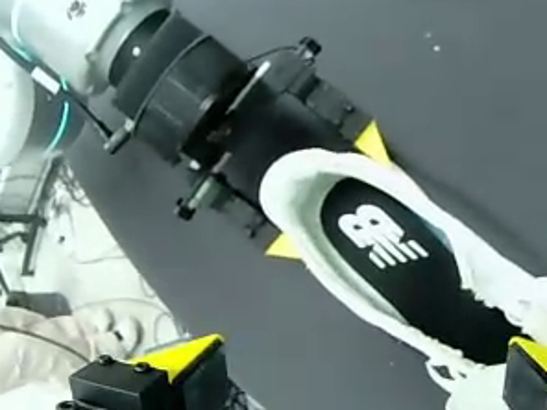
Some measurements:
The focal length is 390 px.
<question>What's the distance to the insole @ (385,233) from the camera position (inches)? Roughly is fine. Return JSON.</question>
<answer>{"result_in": 10}</answer>
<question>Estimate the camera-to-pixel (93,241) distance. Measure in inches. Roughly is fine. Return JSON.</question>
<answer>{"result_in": 62}</answer>
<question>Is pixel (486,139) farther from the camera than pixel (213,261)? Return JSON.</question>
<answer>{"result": false}</answer>
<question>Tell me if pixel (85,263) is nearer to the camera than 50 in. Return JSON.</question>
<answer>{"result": false}</answer>
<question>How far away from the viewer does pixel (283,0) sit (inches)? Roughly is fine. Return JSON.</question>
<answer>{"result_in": 14}</answer>
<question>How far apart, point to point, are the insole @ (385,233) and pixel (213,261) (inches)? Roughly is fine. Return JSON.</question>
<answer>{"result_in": 7}</answer>
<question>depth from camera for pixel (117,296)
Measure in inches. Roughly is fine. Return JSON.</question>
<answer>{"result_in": 59}</answer>
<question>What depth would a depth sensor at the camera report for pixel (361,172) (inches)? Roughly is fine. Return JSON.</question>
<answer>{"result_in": 9}</answer>
